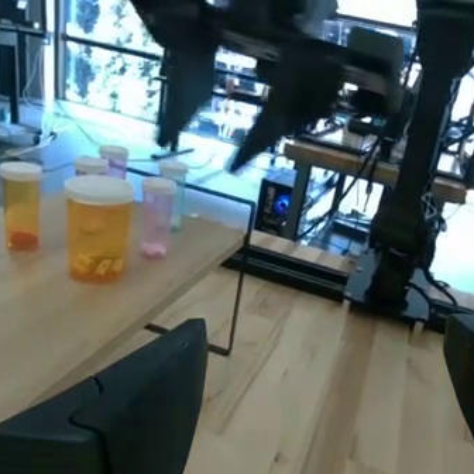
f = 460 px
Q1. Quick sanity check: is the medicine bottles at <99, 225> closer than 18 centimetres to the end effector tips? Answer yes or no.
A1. No.

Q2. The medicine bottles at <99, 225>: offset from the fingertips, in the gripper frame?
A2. Left by 13.2 centimetres, then down by 2.6 centimetres, then forward by 19.3 centimetres.

